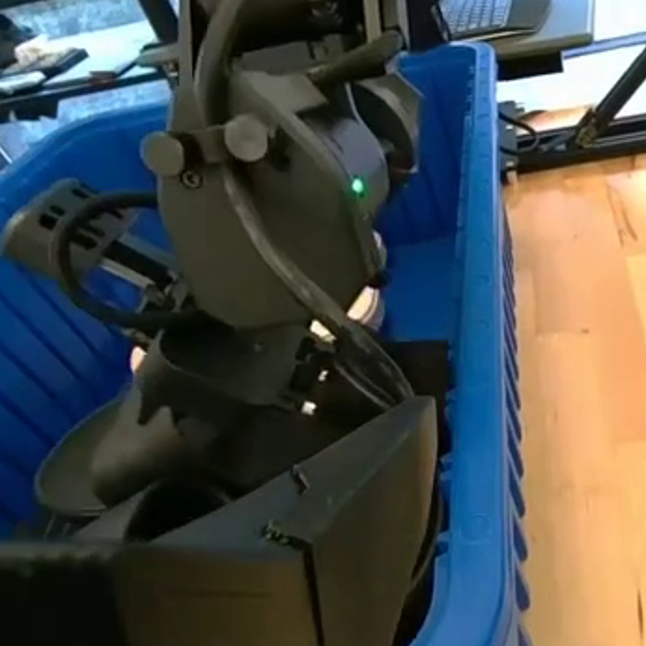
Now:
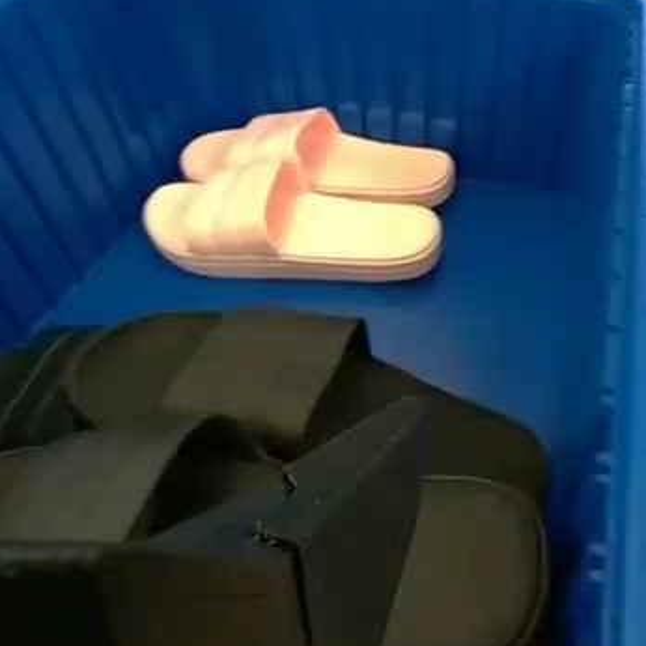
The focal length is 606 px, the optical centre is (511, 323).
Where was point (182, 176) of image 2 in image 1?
hidden
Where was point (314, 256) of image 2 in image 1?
hidden
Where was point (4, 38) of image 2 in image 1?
out of view
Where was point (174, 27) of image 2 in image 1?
hidden
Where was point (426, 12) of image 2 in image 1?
hidden
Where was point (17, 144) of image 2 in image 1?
[5, 340]
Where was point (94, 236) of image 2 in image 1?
[92, 398]
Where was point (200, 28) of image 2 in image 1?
hidden
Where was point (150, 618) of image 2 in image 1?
on the gripper
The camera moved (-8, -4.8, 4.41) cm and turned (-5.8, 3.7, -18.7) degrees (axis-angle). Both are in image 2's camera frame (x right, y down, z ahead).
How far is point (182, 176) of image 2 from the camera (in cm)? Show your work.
Same point in image 1: hidden, so can't triangulate
Depth ~ 59.1 cm
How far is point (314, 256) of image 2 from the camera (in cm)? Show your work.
Same point in image 1: hidden, so can't triangulate
Depth ~ 49.1 cm
